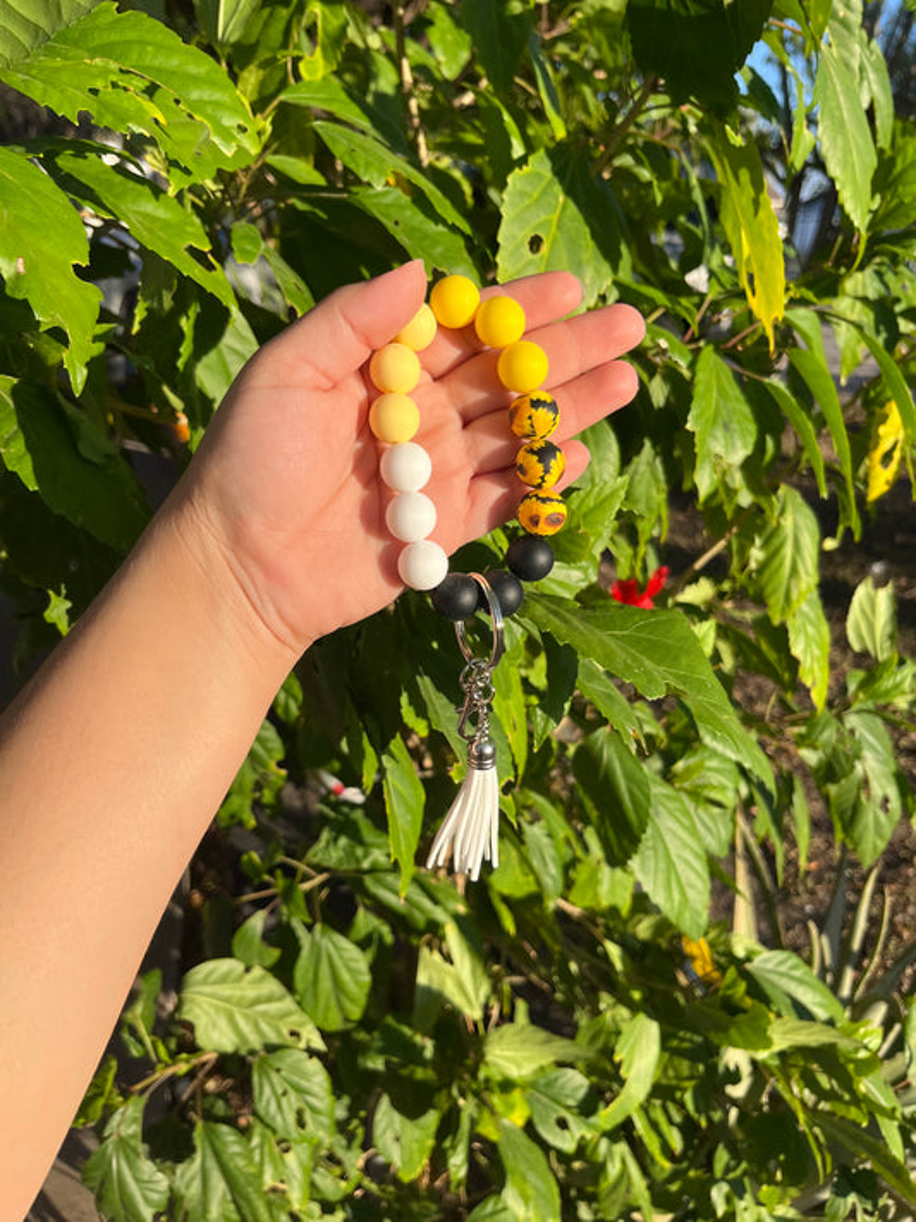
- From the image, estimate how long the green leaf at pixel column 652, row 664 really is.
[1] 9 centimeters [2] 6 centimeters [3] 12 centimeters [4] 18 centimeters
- 1
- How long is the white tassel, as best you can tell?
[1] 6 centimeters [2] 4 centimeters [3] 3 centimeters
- 2
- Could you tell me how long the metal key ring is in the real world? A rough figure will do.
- 3 centimeters
